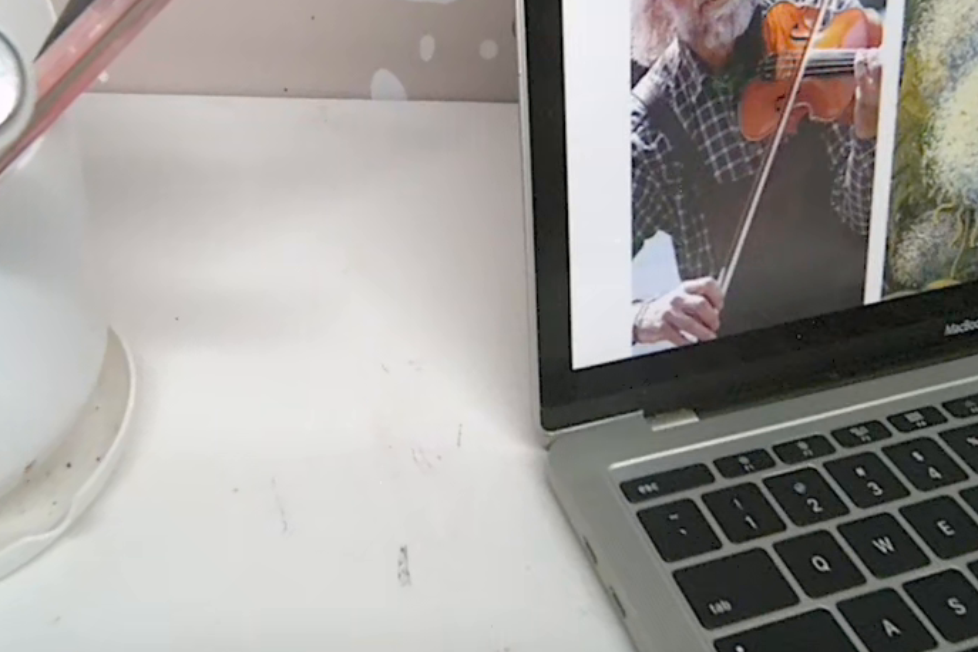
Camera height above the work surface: 0.207 m
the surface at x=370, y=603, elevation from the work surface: 0.000 m
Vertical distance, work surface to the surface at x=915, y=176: 0.060 m
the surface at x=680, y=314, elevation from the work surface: 0.035 m
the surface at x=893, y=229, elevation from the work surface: 0.046 m
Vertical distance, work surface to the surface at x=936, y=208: 0.050 m
